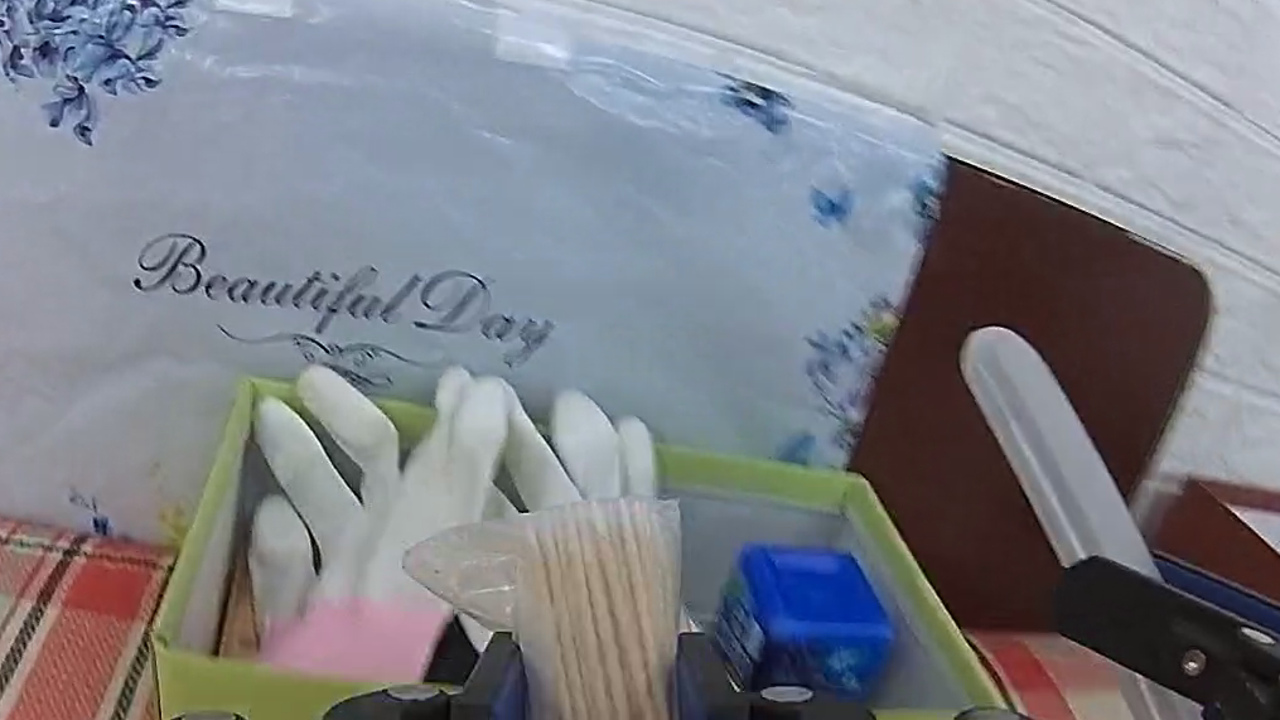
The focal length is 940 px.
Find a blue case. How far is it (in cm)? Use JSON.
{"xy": [811, 614], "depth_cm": 33.9}
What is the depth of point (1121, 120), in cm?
40.7
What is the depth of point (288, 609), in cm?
31.6
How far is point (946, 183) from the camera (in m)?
0.385
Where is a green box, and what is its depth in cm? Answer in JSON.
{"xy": [212, 512], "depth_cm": 29.4}
